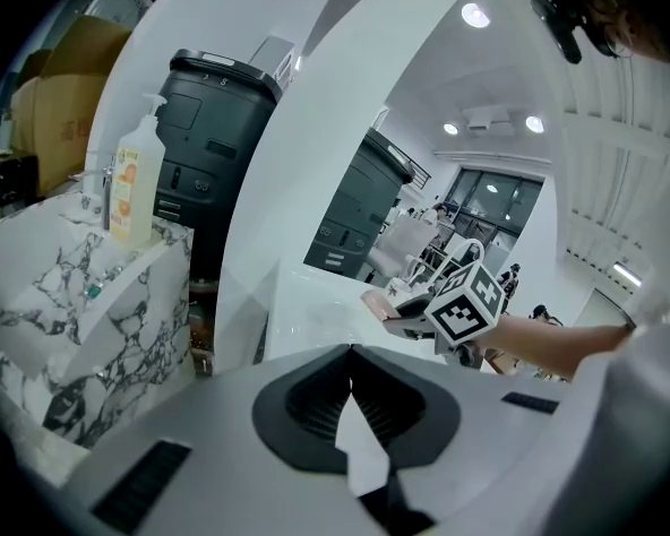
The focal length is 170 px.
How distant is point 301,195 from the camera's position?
0.391m

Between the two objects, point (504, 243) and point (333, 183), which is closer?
point (333, 183)

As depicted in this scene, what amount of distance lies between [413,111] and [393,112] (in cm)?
77.7

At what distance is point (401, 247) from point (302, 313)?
1339mm

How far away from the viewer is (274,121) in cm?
29.1

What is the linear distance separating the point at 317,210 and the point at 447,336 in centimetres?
38.3

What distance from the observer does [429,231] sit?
1361mm

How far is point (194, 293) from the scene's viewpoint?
2.333 ft

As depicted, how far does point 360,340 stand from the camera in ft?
1.195

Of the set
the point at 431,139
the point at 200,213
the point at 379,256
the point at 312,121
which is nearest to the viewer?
the point at 312,121

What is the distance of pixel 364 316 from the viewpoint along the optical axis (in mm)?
461

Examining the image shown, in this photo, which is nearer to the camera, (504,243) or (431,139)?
(504,243)

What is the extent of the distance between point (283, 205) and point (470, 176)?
307.20 inches

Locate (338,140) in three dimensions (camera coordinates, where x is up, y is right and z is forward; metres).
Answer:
(0.298, 0.005, 0.343)

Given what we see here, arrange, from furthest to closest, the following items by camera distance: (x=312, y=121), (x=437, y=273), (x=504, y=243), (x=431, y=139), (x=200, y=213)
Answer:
(x=431, y=139) > (x=504, y=243) > (x=200, y=213) > (x=437, y=273) > (x=312, y=121)

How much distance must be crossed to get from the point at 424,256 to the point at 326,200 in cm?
352.3

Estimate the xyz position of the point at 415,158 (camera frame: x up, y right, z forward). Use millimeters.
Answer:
(4167, 3030, 5379)

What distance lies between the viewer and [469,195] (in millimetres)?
4949

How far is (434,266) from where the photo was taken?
3099 millimetres

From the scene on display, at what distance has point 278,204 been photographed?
389 mm

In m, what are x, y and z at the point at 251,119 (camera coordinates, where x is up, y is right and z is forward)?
(0.569, -0.332, 0.498)

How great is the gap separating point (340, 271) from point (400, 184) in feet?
1.925

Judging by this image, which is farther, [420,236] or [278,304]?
[420,236]
